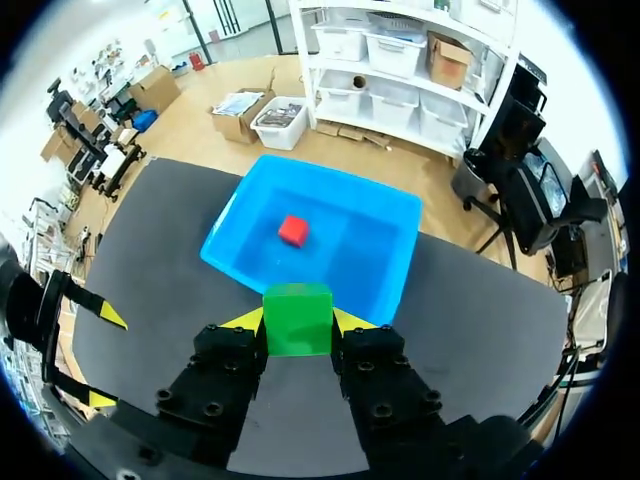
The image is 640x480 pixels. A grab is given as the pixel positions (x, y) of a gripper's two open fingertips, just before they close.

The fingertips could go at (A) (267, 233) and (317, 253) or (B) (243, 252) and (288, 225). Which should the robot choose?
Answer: A

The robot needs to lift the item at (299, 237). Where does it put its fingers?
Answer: [[272, 248], [317, 220]]

